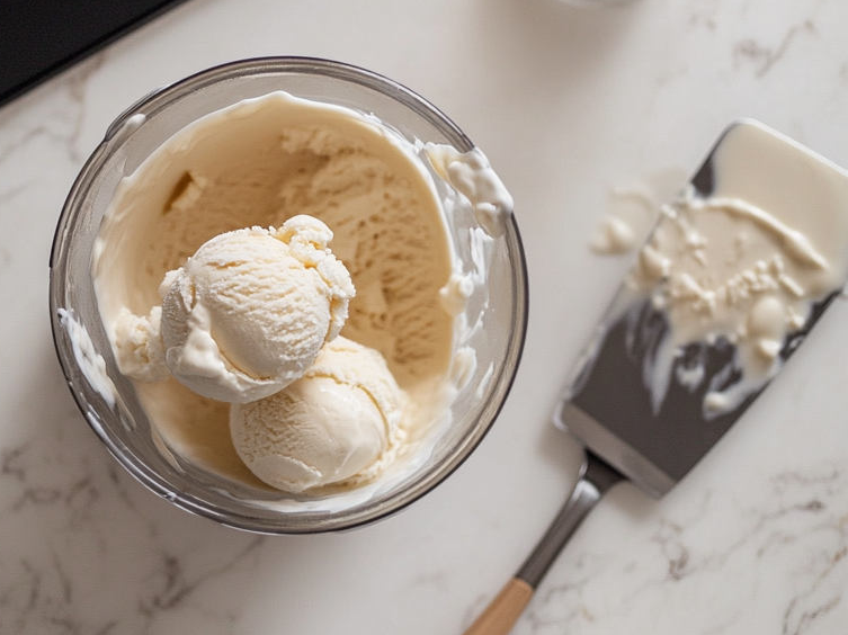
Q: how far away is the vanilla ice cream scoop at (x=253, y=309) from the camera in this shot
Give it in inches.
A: 11.6
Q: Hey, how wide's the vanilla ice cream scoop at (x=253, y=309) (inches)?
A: 2.2
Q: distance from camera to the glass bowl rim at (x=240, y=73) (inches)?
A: 13.3
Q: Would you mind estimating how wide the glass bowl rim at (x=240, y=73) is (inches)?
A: 5.5
